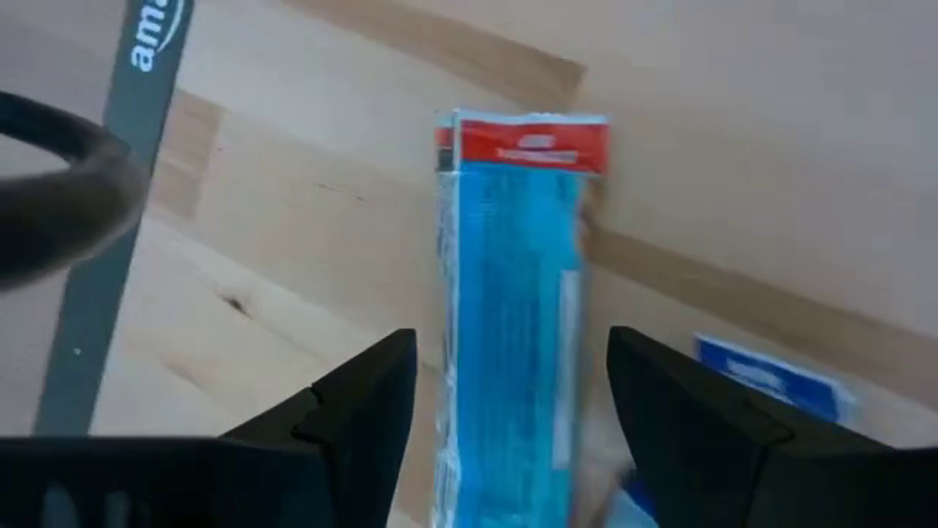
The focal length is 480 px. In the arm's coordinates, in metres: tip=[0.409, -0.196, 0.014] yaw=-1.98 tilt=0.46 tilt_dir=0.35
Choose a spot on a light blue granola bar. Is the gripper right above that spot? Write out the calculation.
Light blue granola bar: pixel (504, 294)
Spot straight below the gripper: (516, 351)
Gap right in the image ≈ -0.002 m
Gap up in the image ≈ 0.014 m
Image right, in the arm's axes = (cos(yaw), sin(yaw)) = (cos(-1.98), sin(-1.98)) = (-0.398, -0.917)
Image up, in the arm's axes = (-sin(yaw), cos(yaw)) = (0.917, -0.398)
Move = gap right × image right + gap up × image up = -0.002 × (-0.398, -0.917) + 0.014 × (0.917, -0.398) = (0.014, -0.004) m
Goal = tip + move = (0.409, -0.196) + (0.014, -0.004) = (0.423, -0.200) m
Distance to move = √(0.014² + (-0.004)²) = 0.015 m
Lined up (within 0.02 m)? 0.015 < 0.02, so yes
